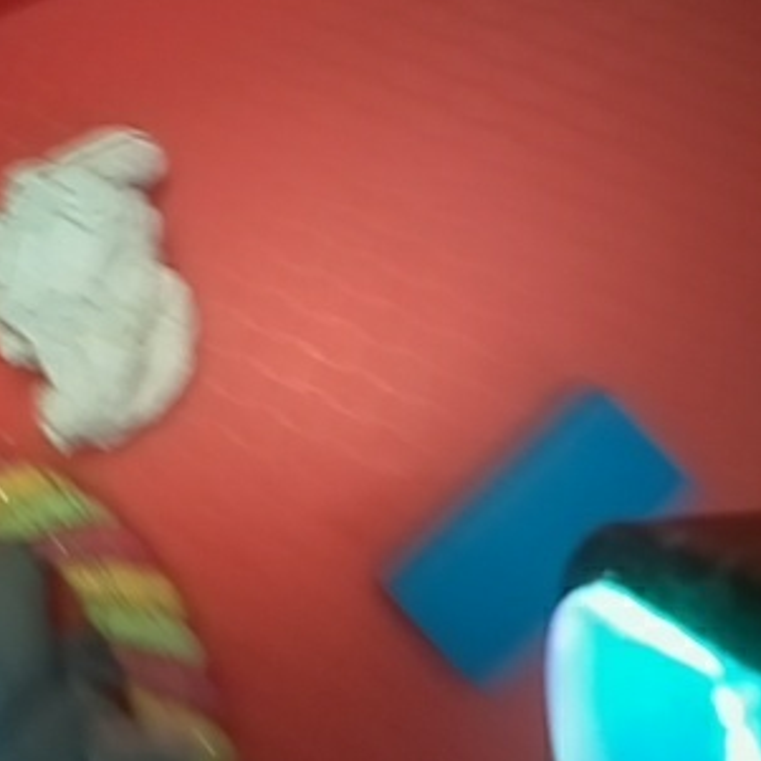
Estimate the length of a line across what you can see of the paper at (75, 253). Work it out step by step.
Real size ≈ 6.3 cm
Endpoints: (32, 163), (155, 418)
Size in pixels = sqrt((155 - 32)^2 + (418 - 163)^2) = 283 px
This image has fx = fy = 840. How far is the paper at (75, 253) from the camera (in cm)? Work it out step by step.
Depth = focal length * real size / size in pixels = 840 * 6.3 / 283 = 18.7 cm
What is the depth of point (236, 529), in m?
0.182
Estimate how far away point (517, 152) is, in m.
0.190
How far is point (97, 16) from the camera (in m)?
0.200
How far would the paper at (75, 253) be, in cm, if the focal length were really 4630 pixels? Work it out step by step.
Depth = focal length * real size / size in pixels = 4630 * 6.3 / 283 = 103.1 cm
